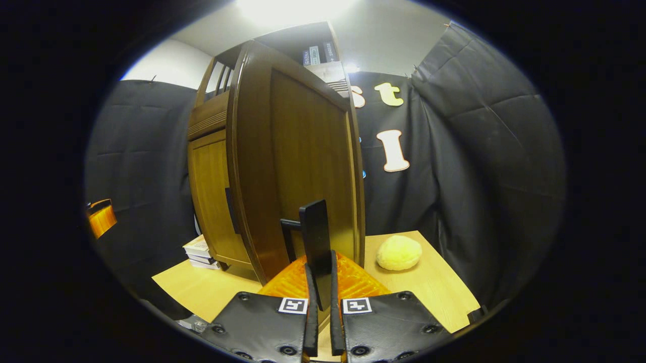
**Question:** Given the yellow sponge-like ball at 399,252 and the door panel at 297,166, return the one farther from the camera.
**Answer:** The yellow sponge-like ball

**Question:** How far is the spot at pixel 297,111 from me, looking through this camera?
**Answer:** 16.7 centimetres

**Question:** is the spot at pixel 339,61 behind the spot at pixel 403,154 depth-wise
**Answer:** Nope

**Question:** does the camera sit more than 8.2 centimetres from the spot at pixel 273,269
**Answer:** Yep

**Question:** From this vantage point, how far off is the spot at pixel 426,167?
**Answer:** 97.3 centimetres

**Question:** What distance separates the spot at pixel 354,255 from the camera?
**Answer:** 36.1 centimetres

